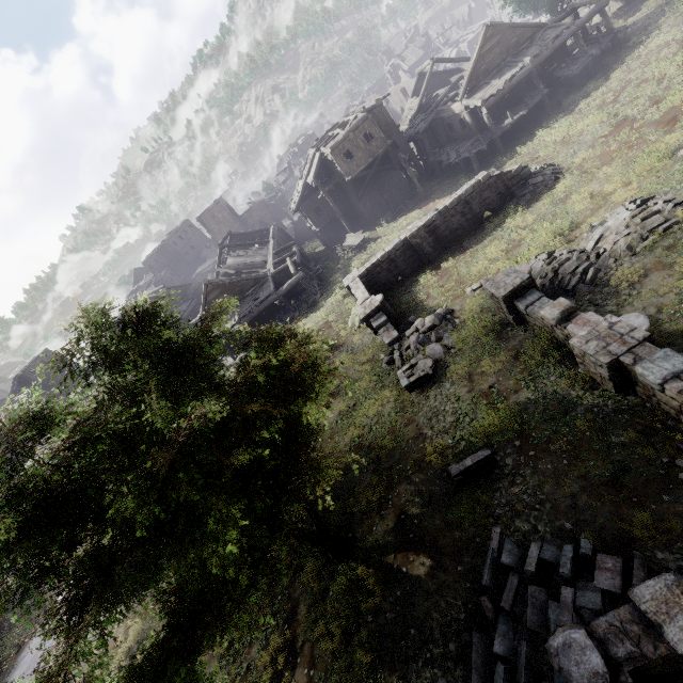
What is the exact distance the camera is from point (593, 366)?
31.1 feet

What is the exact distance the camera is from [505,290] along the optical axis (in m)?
12.8

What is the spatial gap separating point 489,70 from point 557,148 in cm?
1089

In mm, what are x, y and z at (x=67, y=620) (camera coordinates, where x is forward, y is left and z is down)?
(5742, 4603, 4692)

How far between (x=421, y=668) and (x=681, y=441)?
775 centimetres

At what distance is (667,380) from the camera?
769 centimetres

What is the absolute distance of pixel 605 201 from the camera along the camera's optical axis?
15516mm

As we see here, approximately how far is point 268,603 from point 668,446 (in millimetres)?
12135

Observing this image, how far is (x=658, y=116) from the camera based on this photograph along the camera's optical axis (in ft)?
54.7

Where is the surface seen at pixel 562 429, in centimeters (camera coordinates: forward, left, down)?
(960, -623, 248)

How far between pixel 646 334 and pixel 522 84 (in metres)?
29.7

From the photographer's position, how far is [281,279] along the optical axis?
30.5m

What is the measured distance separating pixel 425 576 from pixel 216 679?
294 inches

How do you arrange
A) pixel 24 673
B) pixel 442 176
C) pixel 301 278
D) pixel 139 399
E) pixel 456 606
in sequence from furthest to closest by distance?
pixel 442 176, pixel 301 278, pixel 24 673, pixel 456 606, pixel 139 399

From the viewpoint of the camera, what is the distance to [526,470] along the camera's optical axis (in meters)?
9.45

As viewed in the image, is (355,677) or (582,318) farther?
(582,318)

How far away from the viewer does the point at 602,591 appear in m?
6.47

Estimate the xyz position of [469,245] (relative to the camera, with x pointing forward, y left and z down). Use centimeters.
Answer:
(2086, -779, -583)

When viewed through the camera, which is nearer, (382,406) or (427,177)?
(382,406)

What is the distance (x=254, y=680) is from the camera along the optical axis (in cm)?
965

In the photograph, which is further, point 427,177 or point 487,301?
point 427,177

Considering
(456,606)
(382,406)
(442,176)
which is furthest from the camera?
(442,176)

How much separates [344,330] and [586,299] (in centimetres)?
1339
